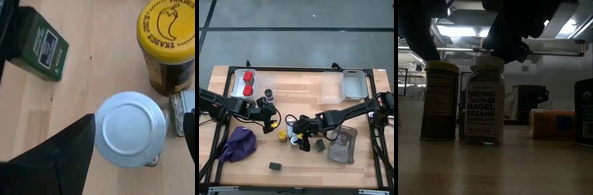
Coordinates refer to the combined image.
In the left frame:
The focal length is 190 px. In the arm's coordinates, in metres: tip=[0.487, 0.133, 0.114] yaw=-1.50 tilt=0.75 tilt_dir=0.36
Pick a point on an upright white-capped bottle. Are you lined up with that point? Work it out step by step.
Upright white-capped bottle: pixel (131, 128)
Going straight down, the gripper lands at: (142, 121)
Offset right in the image ≈ -0.006 m
Offset up in the image ≈ -0.004 m
Image right, in the arm's axes = (cos(yaw), sin(yaw)) = (cos(-1.50), sin(-1.50)) = (0.071, -0.997)
Image up, in the arm's axes = (-sin(yaw), cos(yaw)) = (0.997, 0.071)
Move = offset right × image right + offset up × image up = -0.006 × (0.071, -0.997) + (-0.004) × (0.997, 0.071) = (-0.004, 0.006) m
Goal = tip + move = (0.487, 0.133) + (-0.004, 0.006) = (0.483, 0.139) m
Distance to move = √((-0.004)² + 0.006²) = 0.007 m
Lined up (within 0.02 m)? 0.007 < 0.02, so yes
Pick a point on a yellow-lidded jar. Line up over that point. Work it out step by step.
Yellow-lidded jar: pixel (174, 40)
Going straight down, the gripper lands at: (142, 121)
Offset right in the image ≈ 0.024 m
Offset up in the image ≈ 0.049 m
Image right, in the arm's axes = (cos(yaw), sin(yaw)) = (cos(-1.50), sin(-1.50)) = (0.071, -0.997)
Image up, in the arm's axes = (-sin(yaw), cos(yaw)) = (0.997, 0.071)
Move = offset right × image right + offset up × image up = 0.024 × (0.071, -0.997) + 0.049 × (0.997, 0.071) = (0.051, -0.020) m
Goal = tip + move = (0.487, 0.133) + (0.051, -0.020) = (0.538, 0.113) m
Distance to move = √(0.051² + (-0.020)²) = 0.055 m
Lined up already (within 0.02 m)? 0.055 ≥ 0.02, so no
